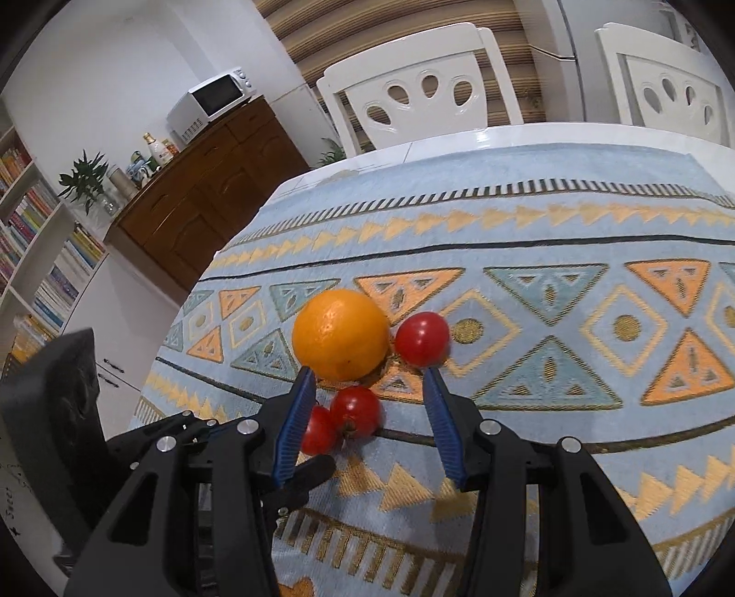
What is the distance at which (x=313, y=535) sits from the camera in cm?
12.0

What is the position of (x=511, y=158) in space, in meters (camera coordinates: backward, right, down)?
(-0.248, 0.155, -0.156)

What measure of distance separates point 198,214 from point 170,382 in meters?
1.06

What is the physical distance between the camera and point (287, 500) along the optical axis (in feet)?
0.34

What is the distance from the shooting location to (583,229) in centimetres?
15.2

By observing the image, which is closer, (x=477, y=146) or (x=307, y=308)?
(x=307, y=308)

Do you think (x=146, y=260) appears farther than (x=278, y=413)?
Yes

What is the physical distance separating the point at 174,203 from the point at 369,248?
1.15 meters

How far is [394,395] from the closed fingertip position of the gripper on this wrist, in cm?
3.5

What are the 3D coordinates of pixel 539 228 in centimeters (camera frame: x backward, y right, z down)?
(-17.1, 12.2, -5.4)

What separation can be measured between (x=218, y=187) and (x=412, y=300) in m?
1.31

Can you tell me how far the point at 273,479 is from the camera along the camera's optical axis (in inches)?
2.37

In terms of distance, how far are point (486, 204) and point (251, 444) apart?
0.22m

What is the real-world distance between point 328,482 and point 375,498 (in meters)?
0.03

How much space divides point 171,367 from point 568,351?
0.39 metres

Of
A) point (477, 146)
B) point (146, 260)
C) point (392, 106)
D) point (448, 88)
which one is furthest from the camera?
point (146, 260)

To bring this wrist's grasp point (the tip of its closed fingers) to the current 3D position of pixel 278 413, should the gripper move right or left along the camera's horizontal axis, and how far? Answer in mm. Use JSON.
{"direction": "left", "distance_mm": 30}

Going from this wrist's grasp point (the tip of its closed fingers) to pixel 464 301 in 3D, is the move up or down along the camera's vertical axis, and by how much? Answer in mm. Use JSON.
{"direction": "up", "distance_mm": 38}

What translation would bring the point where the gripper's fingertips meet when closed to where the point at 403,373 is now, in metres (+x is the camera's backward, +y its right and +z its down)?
(-0.034, 0.020, 0.004)

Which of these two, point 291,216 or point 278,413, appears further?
point 291,216

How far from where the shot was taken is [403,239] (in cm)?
22.2

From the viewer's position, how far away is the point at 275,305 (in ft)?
0.83

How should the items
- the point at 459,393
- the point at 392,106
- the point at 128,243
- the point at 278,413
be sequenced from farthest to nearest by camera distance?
the point at 128,243
the point at 392,106
the point at 459,393
the point at 278,413

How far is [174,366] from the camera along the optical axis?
0.913 feet

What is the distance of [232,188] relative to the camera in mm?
1195

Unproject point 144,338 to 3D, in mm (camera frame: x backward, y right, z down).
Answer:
(-1119, -1152, 179)

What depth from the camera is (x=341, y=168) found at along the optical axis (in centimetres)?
43.4
